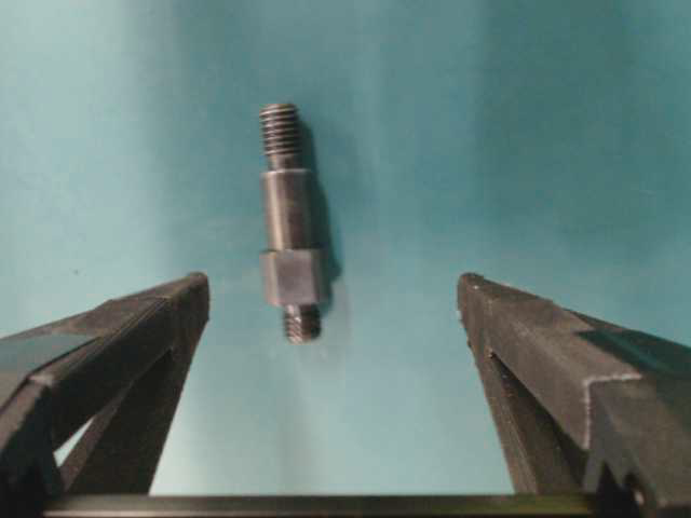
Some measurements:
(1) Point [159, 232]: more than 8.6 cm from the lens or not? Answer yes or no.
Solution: yes
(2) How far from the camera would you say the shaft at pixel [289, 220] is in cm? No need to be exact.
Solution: about 19 cm
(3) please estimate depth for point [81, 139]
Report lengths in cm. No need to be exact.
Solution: about 19 cm
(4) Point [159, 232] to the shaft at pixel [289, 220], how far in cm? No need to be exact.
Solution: about 4 cm
